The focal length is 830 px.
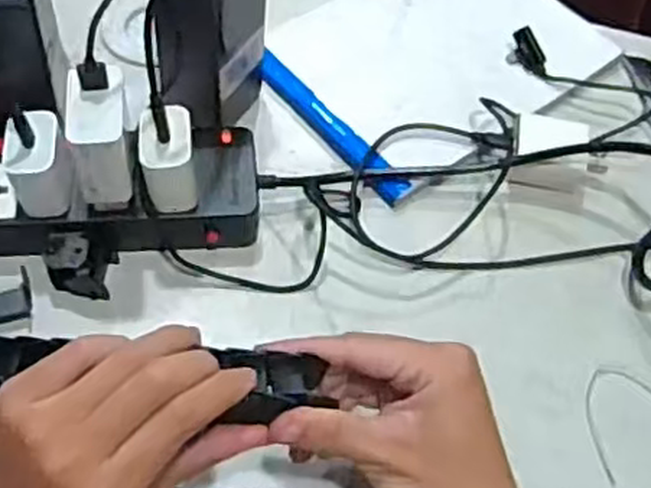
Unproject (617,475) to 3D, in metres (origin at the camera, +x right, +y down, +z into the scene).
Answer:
(0.145, 0.117, 0.445)

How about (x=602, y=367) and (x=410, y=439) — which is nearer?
(x=410, y=439)

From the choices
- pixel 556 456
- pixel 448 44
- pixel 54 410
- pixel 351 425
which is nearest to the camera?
pixel 54 410

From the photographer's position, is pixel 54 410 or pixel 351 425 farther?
pixel 351 425

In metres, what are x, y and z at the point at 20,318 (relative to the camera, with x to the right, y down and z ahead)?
(-0.173, 0.042, 0.455)

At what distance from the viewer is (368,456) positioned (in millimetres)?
355

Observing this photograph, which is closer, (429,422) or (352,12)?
(429,422)

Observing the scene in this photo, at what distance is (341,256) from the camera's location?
1.652ft

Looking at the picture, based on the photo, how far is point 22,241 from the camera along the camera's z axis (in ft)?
1.52

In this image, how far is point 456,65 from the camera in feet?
1.98

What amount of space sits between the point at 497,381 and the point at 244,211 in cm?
16.8

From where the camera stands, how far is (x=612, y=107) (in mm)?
593

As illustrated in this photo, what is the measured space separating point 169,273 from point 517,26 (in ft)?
1.01

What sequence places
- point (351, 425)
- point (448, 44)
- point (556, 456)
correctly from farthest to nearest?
point (448, 44), point (556, 456), point (351, 425)

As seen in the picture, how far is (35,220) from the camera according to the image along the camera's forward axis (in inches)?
18.22

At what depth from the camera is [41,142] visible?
43.3 centimetres

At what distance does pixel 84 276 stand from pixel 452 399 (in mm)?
219

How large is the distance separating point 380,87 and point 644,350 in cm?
24.9

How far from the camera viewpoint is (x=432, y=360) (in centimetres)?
36.6

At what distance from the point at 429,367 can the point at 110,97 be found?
0.20 meters

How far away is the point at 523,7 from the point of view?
61.1cm

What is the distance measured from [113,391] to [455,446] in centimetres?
14.4

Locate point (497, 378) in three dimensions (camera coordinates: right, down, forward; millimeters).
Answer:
(91, 73, 470)
